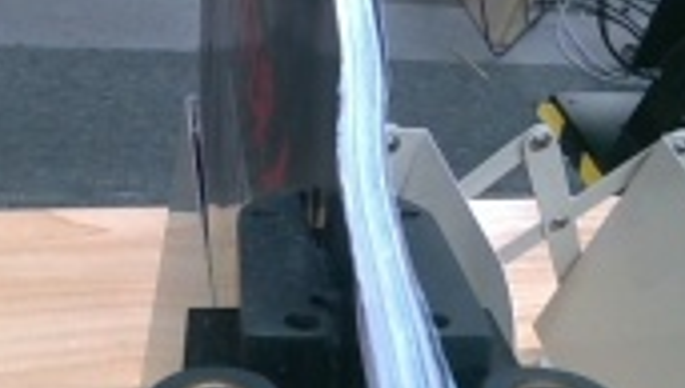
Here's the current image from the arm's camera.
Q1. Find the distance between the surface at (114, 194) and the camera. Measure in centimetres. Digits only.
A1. 131.8

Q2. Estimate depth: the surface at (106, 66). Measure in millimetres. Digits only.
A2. 1521

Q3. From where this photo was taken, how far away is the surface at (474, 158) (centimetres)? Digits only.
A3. 161.5

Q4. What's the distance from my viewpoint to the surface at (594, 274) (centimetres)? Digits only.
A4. 41.5

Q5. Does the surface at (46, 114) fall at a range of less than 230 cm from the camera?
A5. Yes.

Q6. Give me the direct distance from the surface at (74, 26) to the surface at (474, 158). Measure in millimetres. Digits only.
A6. 777

